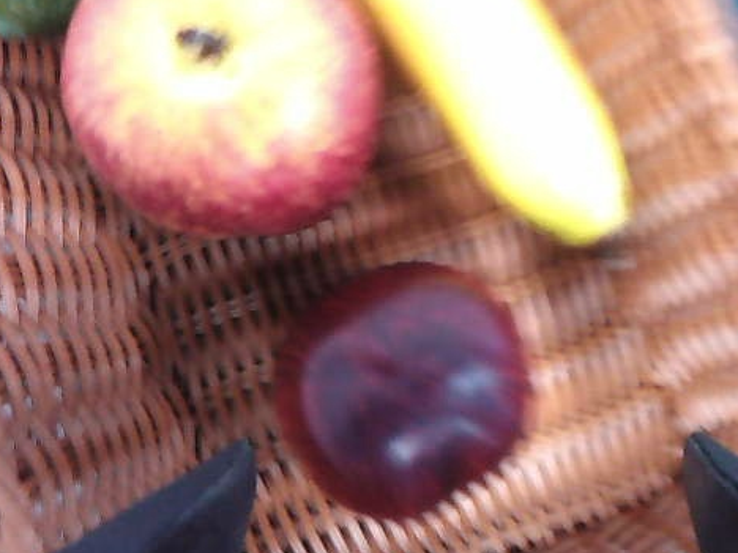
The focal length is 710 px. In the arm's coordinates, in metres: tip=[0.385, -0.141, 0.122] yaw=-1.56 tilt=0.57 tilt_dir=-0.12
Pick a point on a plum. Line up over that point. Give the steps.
Plum: at (402, 388)
Going straight down, the gripper lands at: (465, 452)
Gap right in the picture: about -0.013 m
Gap up in the picture: about 0.013 m
Picture right, in the arm's axes = (cos(yaw), sin(yaw)) = (cos(-1.56), sin(-1.56)) = (0.011, -1.000)
Picture up, in the arm's axes = (-sin(yaw), cos(yaw)) = (1.000, 0.011)
Move = gap right * picture right + gap up * picture up = -0.013 * (0.011, -1.000) + 0.013 * (1.000, 0.011) = (0.013, 0.013) m
Target = tip + move = (0.385, -0.141) + (0.013, 0.013) = (0.398, -0.128) m
Length of the move = sqrt(0.013^2 + 0.013^2) = 0.018 m
Already lined up (within 0.02 m)? 0.018 < 0.02, so yes
